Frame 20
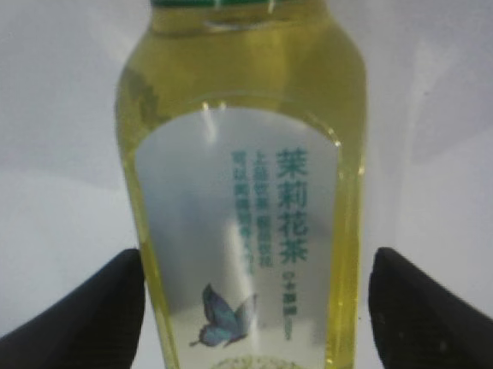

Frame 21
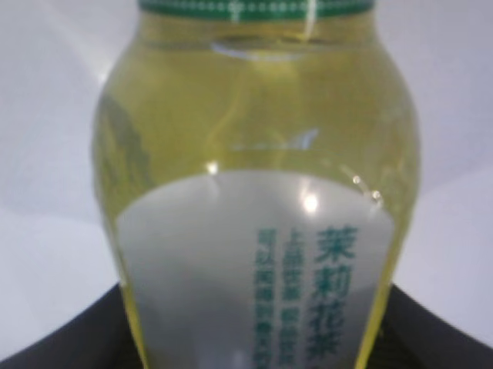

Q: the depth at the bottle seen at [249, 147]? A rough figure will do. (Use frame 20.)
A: ~82 millimetres.
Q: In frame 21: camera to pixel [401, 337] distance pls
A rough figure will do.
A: ~71 millimetres.
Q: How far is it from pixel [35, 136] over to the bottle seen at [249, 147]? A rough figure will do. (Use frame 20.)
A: ~104 millimetres.
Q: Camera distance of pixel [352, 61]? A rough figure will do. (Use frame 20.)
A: ~132 millimetres.
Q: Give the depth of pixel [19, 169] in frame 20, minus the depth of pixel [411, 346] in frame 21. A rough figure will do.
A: 91 millimetres.
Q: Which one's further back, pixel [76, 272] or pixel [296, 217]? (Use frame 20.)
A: Pixel [76, 272].
